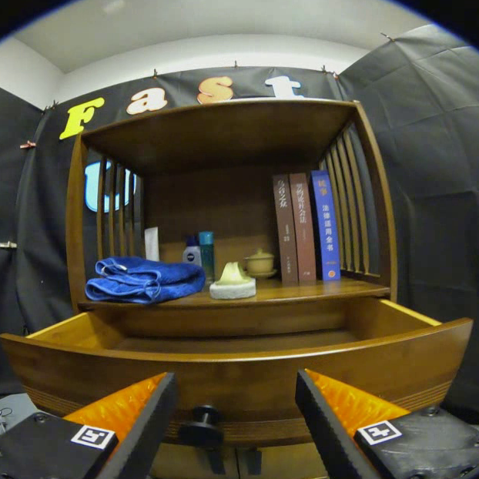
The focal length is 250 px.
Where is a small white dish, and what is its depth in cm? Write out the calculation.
Position in the image: (233, 283)
Edge pixels: (216, 281), (256, 281)
Size in pixels = 256 − 216 = 40 px
Actual size ≈ 6.4 cm
Depth = focal length × actual size ÷ size in pixels = 250 × 6.4 ÷ 40 = 40.0 cm
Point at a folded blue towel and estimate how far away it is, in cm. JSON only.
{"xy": [142, 280], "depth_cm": 40.3}
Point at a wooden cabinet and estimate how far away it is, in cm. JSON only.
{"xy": [230, 138], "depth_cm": 48.5}
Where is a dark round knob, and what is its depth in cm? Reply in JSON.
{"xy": [202, 417], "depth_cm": 16.4}
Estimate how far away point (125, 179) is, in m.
0.61
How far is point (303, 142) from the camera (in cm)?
51.4
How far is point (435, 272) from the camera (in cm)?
73.2
